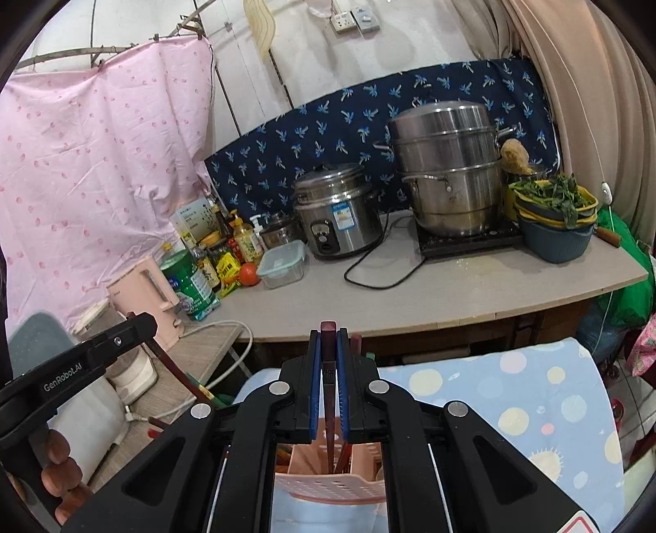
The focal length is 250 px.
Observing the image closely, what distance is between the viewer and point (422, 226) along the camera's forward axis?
0.646 metres

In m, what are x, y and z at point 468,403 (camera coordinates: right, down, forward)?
(0.202, 0.187, 0.297)

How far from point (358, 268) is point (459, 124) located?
453 millimetres

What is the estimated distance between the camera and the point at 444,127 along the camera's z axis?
0.424 metres

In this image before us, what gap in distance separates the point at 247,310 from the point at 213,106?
3.287 feet

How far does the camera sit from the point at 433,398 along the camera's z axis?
331 millimetres

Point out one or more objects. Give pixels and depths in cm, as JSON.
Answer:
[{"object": "matching chopstick", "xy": [328, 340], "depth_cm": 11.2}, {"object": "pink basket", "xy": [328, 485], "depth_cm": 18.2}]

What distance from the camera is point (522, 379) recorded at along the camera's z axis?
28.1 centimetres

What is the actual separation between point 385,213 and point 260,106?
0.731m

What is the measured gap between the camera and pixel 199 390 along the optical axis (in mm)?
221

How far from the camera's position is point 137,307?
0.516 meters

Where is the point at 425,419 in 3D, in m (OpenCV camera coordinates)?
(0.030, 0.044, 0.065)

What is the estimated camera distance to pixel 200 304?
0.719m

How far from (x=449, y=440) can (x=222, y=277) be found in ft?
3.085

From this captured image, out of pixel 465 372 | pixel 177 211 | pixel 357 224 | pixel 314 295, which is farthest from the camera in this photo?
pixel 177 211

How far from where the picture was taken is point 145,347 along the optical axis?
1.762 ft

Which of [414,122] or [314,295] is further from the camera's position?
[314,295]

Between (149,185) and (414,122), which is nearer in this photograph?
(414,122)
